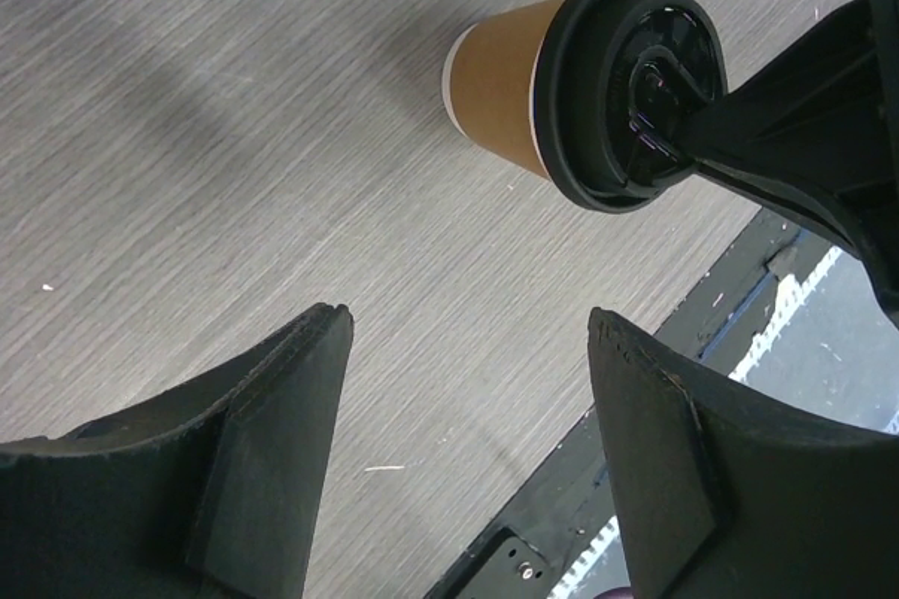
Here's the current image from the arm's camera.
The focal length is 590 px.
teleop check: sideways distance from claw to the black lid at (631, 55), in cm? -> 5.7 to the right
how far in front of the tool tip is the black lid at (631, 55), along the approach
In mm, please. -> 96
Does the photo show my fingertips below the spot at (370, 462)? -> no
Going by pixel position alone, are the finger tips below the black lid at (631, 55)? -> yes
